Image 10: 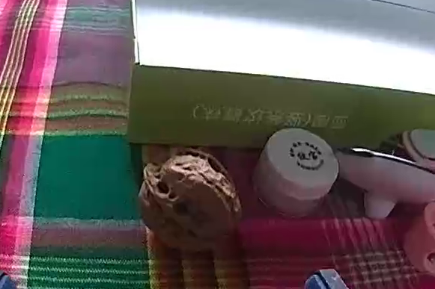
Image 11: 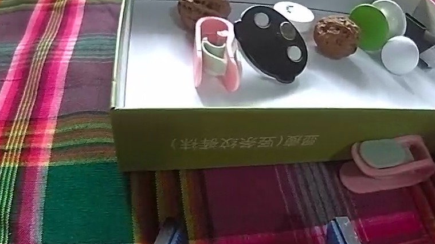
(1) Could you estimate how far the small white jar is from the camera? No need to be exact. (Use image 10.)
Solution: The camera sees the small white jar at a depth of 148 millimetres.
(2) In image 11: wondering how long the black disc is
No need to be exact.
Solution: The actual length of the black disc is close to 46 millimetres.
